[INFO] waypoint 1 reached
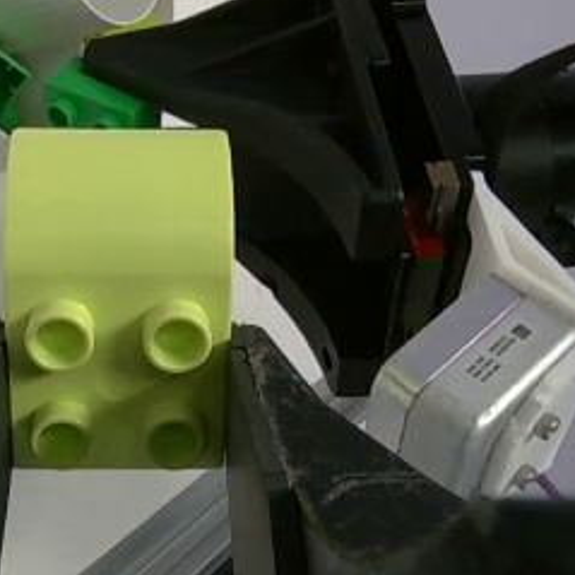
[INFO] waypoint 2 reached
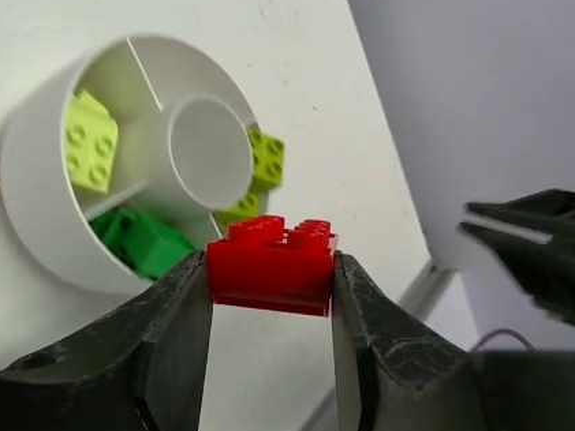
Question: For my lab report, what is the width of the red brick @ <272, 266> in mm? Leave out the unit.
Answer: 32

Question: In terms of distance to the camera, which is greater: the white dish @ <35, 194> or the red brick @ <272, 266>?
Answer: white dish

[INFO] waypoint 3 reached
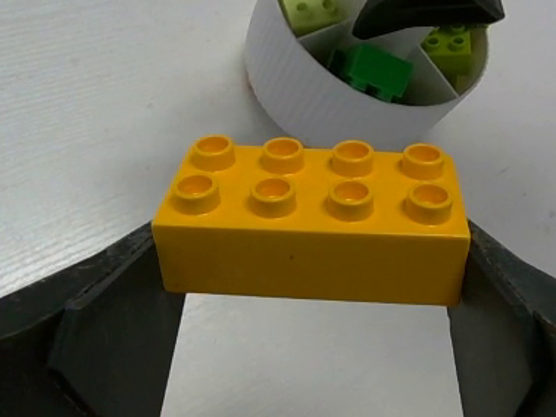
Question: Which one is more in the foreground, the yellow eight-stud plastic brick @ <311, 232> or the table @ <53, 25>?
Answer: yellow eight-stud plastic brick

